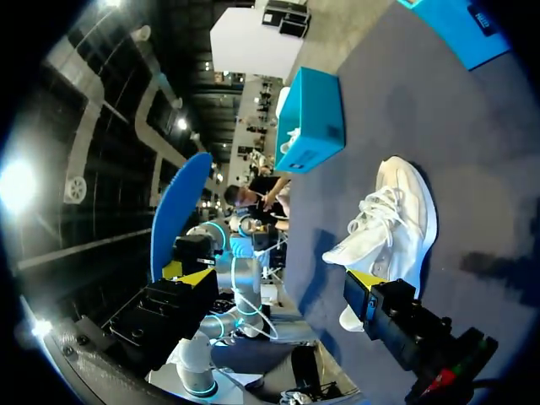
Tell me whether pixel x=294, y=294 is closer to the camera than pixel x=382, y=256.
Nope

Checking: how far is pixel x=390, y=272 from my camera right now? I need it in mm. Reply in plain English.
185 mm from the camera.

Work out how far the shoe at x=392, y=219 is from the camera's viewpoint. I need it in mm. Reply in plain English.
Roughly 201 mm.

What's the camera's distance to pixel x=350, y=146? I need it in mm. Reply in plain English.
Depth: 446 mm.

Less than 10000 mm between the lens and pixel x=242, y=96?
Yep

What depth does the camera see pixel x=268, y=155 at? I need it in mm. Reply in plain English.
Roughly 6262 mm from the viewpoint.

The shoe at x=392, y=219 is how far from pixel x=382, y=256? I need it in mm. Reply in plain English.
It's about 50 mm.

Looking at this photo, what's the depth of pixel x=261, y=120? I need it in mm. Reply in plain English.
Close to 6578 mm.

